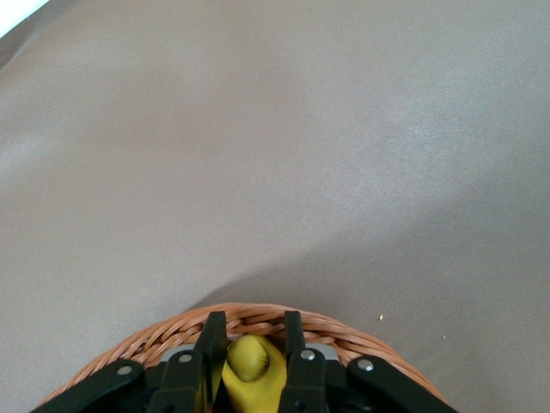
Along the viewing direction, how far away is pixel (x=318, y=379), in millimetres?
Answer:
102 mm
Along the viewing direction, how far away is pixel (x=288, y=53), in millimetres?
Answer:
250 mm
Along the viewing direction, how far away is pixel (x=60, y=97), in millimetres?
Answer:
262 mm
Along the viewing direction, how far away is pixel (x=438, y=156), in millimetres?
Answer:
231 mm
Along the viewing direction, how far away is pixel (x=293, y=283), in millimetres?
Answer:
230 mm
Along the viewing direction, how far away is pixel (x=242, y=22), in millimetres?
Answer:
257 mm
